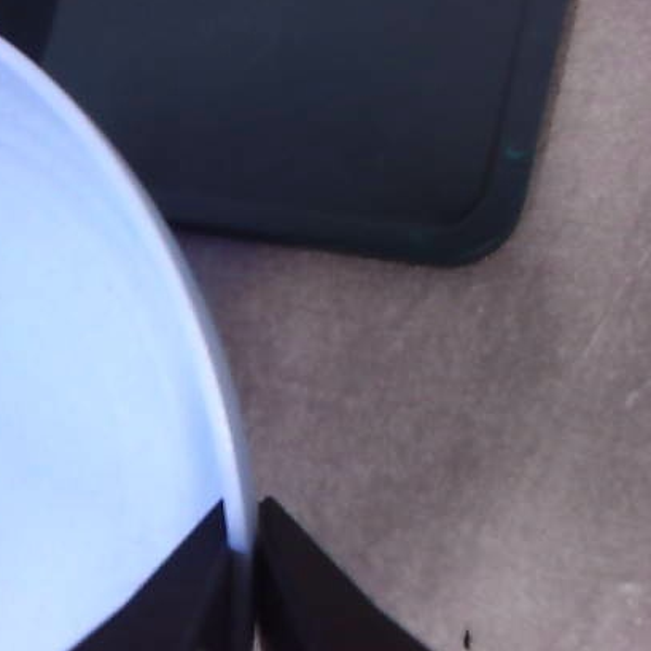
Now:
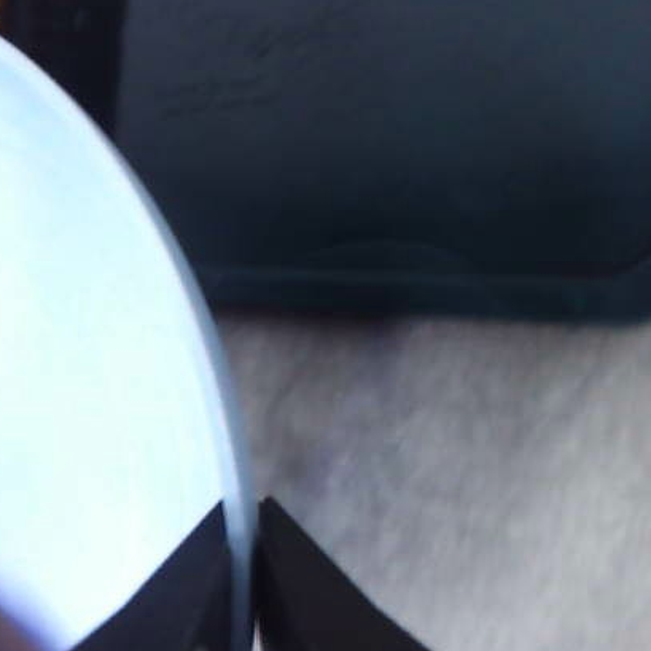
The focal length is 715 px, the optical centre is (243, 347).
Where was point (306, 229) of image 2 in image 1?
[221, 168]
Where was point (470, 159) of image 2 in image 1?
[356, 135]
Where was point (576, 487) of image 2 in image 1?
[396, 376]
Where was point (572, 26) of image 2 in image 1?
[439, 55]
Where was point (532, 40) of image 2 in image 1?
[411, 59]
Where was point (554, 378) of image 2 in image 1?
[392, 298]
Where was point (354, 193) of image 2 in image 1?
[264, 145]
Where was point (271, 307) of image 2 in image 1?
[181, 225]
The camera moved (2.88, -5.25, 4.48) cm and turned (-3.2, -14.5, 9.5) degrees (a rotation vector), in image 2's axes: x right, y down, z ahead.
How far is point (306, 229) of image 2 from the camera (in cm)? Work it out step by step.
In image 1: (221, 168)
Lens distortion: small
Without the rotation = (221, 168) rotated by (3.2, 14.5, -9.5) degrees = (371, 112)
Parallax in y = 112 - 229 = -117 px
Pixels from centre = 112 - 347 = -235 px
Depth = (focal length * move down - pixels from centre * move ahead) / parallax = (715 * (-5.25) - (-235) * 4.48) / (-117) = (-3753.75 - (-1052.8)) / (-117) = -2700.95 / (-117) = 23.1 cm
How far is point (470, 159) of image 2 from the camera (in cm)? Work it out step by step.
In image 1: (356, 135)
Lens distortion: small
Without the rotation = (356, 135) rotated by (3.2, 14.5, -9.5) degrees = (512, 41)
Parallax in y = 41 - 159 = -118 px
Pixels from centre = 41 - 347 = -306 px
Depth = (focal length * move down - pixels from centre * move ahead) / parallax = (715 * (-5.25) - (-306) * 4.48) / (-118) = (-3753.75 - (-1370.88)) / (-118) = -2382.87 / (-118) = 20.2 cm
